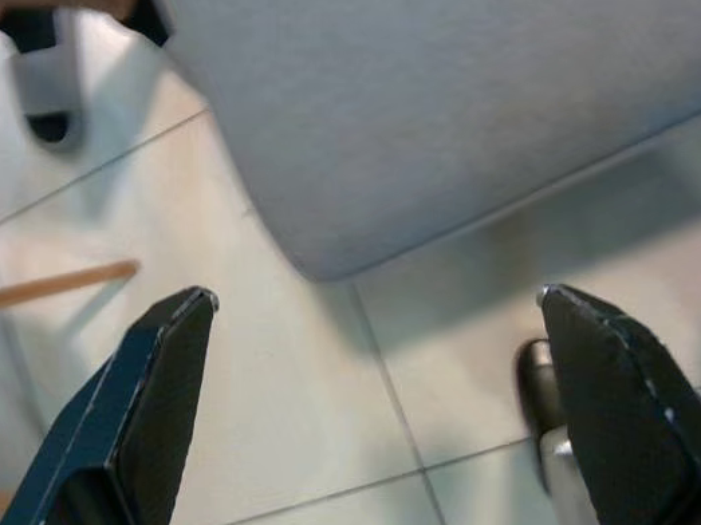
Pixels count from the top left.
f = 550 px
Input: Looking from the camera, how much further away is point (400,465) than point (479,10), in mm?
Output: 404 millimeters.
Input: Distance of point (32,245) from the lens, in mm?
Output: 921 millimeters.
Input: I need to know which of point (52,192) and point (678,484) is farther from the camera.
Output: Point (52,192).
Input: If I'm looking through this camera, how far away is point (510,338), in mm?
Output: 673 millimeters.
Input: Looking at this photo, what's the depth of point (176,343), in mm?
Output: 87 millimeters.
